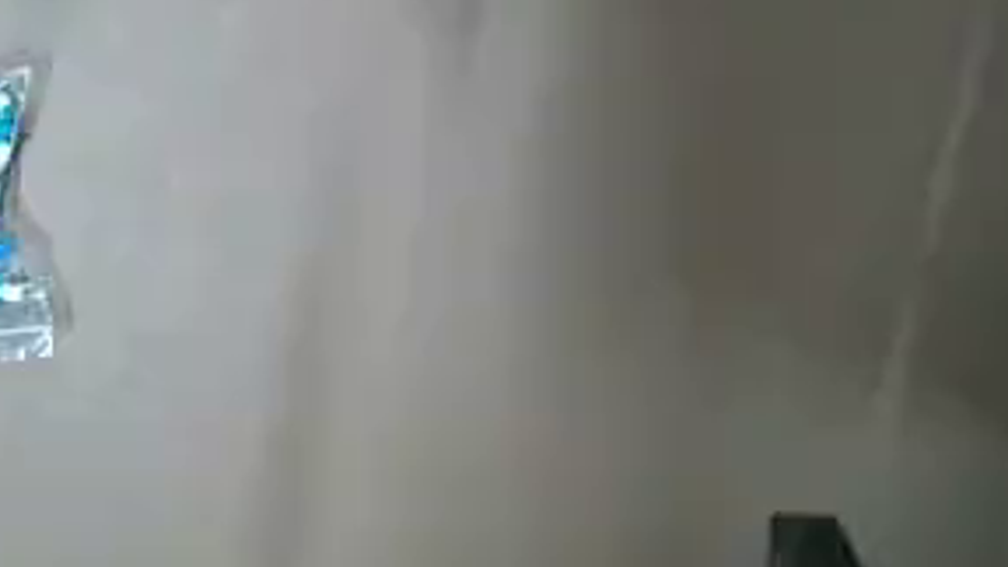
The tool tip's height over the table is 18.0 inches.
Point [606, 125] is 0.0 inches above the table.
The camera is 23.8 inches above the table.
